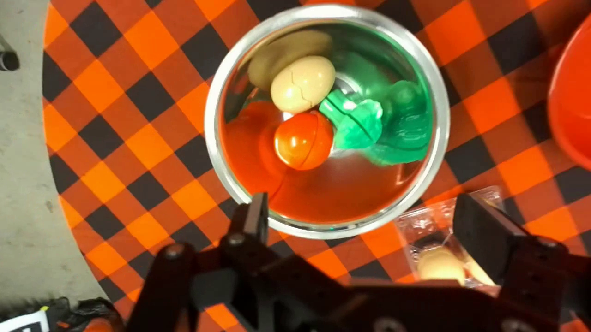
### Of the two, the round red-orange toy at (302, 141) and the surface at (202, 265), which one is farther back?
The round red-orange toy at (302, 141).

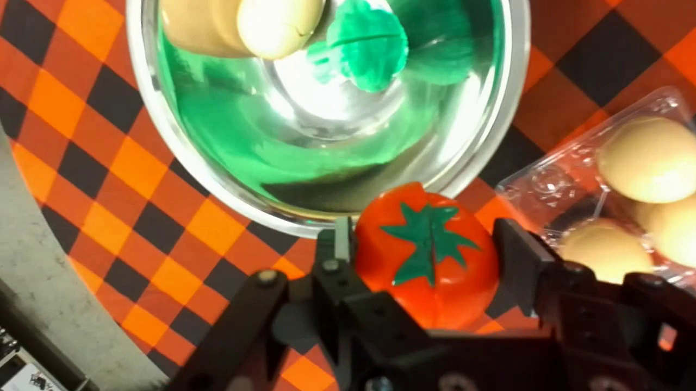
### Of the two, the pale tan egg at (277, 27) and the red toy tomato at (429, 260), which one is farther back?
The pale tan egg.

